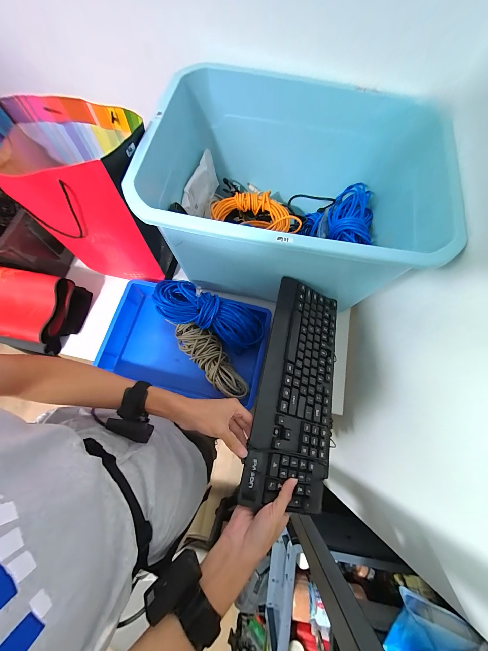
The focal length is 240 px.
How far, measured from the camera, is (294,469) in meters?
0.406

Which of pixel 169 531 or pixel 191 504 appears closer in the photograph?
pixel 169 531

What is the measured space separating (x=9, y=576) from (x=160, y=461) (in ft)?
0.822

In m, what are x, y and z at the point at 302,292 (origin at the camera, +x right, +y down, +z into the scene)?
(0.130, -0.073, 0.526)

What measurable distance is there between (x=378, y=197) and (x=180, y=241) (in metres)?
0.625

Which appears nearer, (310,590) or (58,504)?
(58,504)

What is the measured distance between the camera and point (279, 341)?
46.7 cm

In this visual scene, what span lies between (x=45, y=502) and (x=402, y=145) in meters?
0.960

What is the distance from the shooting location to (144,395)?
1.246ft

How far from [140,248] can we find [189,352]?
11.85 inches

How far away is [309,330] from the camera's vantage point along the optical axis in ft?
1.670

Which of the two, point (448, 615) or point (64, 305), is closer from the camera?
point (448, 615)

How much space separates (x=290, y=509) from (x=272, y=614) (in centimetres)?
55.6

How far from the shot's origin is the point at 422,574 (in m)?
0.383

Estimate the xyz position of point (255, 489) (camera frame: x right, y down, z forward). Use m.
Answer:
(0.019, 0.261, 0.376)

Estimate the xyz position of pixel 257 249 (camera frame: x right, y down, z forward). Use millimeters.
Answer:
(25, -143, 446)

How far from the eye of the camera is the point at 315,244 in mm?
404

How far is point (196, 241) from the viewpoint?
47.2 centimetres

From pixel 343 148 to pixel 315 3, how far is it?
0.290 metres

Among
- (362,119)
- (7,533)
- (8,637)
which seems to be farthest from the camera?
(362,119)

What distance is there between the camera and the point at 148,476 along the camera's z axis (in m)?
0.374

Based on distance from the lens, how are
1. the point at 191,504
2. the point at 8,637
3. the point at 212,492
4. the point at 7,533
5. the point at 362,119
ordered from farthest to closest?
the point at 212,492 > the point at 362,119 > the point at 191,504 > the point at 7,533 > the point at 8,637

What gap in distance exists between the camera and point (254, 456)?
1.292 ft
